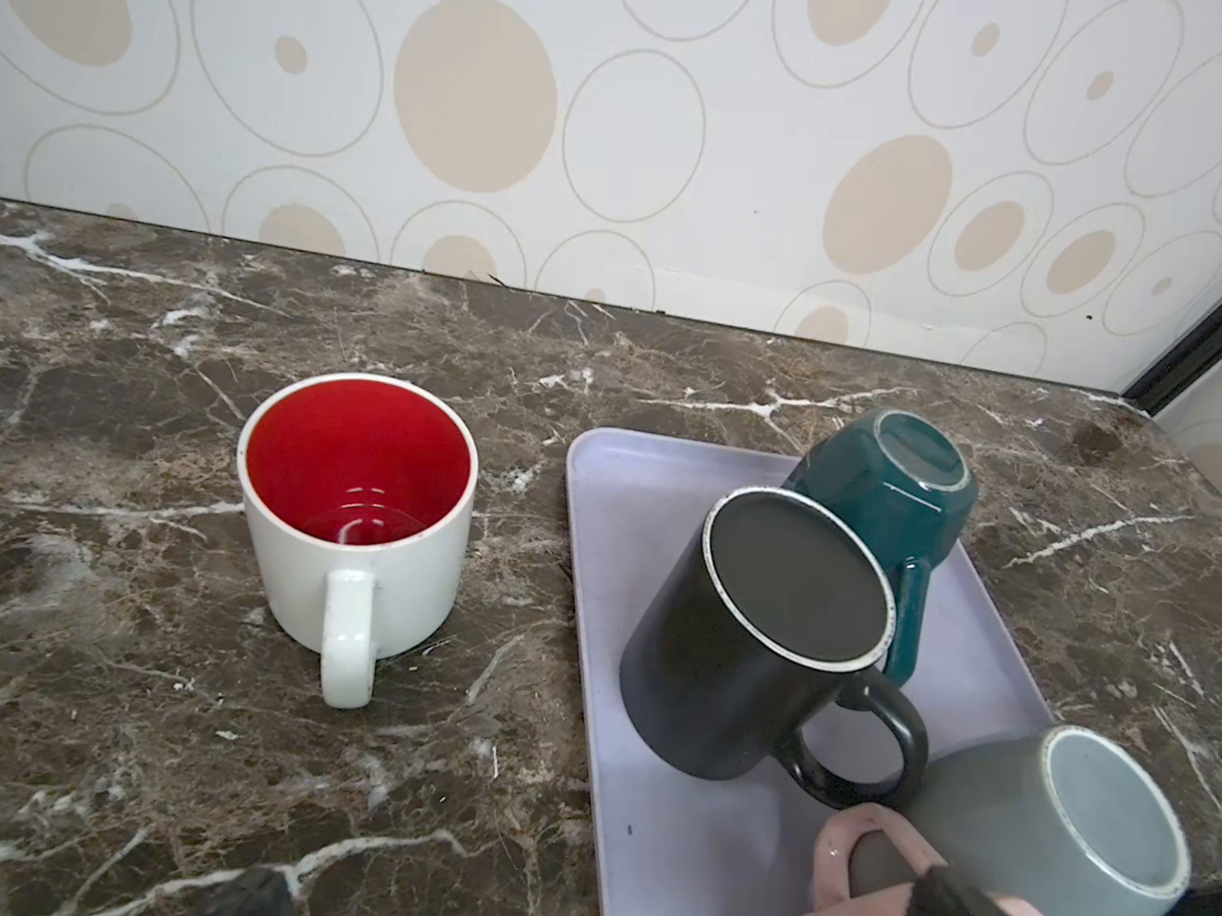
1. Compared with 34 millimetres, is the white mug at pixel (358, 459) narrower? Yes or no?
no
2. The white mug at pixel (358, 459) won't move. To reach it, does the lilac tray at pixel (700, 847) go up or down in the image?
up
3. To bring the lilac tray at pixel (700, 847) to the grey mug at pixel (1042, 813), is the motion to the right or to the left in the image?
right
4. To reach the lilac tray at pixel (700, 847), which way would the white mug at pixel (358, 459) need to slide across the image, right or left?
right
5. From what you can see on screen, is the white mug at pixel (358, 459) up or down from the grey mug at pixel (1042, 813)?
up
